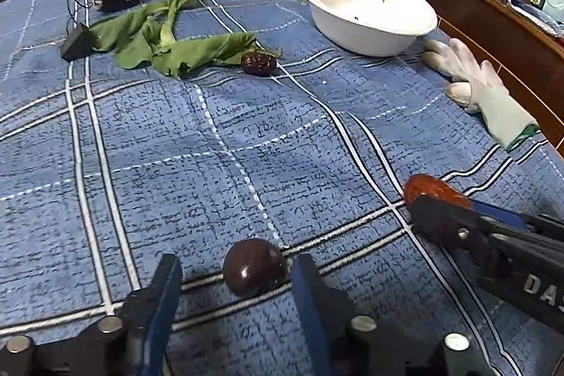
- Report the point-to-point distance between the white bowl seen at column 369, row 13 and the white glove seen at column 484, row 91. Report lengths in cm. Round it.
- The vector from the white bowl seen at column 369, row 13 to the white glove seen at column 484, row 91 has a length of 16 centimeters.
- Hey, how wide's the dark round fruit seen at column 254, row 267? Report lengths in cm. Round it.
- The real-world width of the dark round fruit seen at column 254, row 267 is close to 3 centimeters.
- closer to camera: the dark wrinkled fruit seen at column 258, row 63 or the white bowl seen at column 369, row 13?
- Of the dark wrinkled fruit seen at column 258, row 63 and the white bowl seen at column 369, row 13, nearest the camera position is the dark wrinkled fruit.
